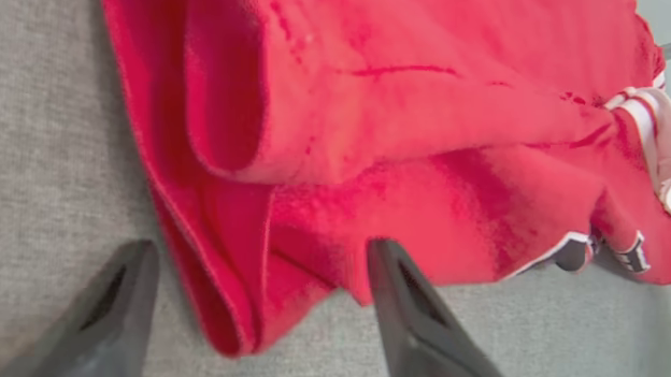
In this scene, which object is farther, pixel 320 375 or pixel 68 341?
pixel 320 375

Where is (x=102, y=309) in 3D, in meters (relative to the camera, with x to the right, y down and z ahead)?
(-0.040, 0.021, 0.084)

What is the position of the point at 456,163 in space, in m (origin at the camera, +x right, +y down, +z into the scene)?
(0.036, -0.007, 0.164)

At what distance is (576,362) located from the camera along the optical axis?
0.831 feet

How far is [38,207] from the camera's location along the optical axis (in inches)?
3.44

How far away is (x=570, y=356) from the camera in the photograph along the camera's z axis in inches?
9.78

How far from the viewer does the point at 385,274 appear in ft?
0.31

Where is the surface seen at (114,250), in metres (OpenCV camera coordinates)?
(-0.043, 0.012, 0.098)

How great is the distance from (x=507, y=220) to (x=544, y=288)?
7.4cm

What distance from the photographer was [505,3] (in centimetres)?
21.8

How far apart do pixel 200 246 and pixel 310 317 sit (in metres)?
0.05

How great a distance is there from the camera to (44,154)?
0.293ft

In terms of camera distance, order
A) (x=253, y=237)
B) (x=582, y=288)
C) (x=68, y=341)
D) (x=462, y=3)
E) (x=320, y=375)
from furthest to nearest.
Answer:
1. (x=582, y=288)
2. (x=462, y=3)
3. (x=320, y=375)
4. (x=253, y=237)
5. (x=68, y=341)

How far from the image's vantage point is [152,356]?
0.339 ft

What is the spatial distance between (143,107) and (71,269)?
0.03 m

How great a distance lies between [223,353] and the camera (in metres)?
0.11

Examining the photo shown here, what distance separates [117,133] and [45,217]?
0.073 feet

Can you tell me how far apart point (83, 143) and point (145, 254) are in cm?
2.4

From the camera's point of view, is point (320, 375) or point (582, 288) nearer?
point (320, 375)

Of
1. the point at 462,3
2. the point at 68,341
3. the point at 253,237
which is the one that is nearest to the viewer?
the point at 68,341

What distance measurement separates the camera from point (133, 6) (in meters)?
0.10

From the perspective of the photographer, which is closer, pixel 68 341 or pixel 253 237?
pixel 68 341

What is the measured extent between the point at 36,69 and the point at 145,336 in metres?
0.05
